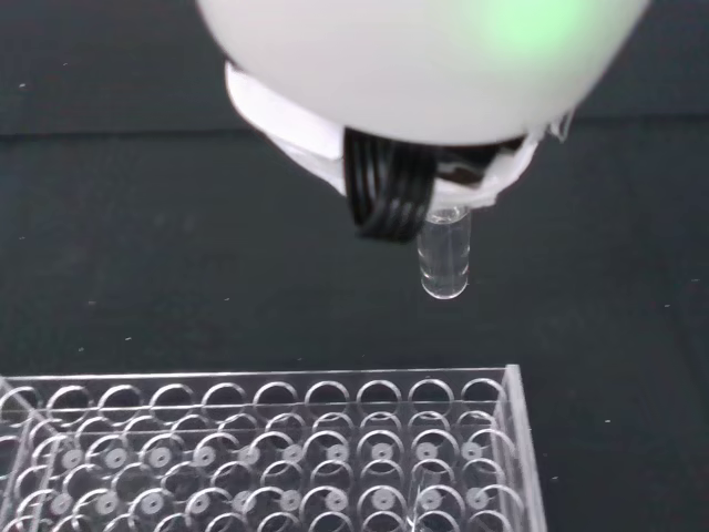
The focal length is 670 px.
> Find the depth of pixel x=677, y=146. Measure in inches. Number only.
19.7
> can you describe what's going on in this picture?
a white gripper with a black ribbed part is at the top of the view, with a clear tube sticking out below it. beneath that is a see-through rack full of round holes, sitting on a dark surface. a soft green glow shows on the white part.
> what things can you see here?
there's a white and black gripper, a clear tube, and a transparent rack on a dark surface.
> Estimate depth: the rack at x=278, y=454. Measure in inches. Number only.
14.4
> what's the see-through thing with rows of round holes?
it's a clear plastic tube rack.
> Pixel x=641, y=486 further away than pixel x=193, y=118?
No
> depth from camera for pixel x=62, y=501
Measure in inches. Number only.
13.9
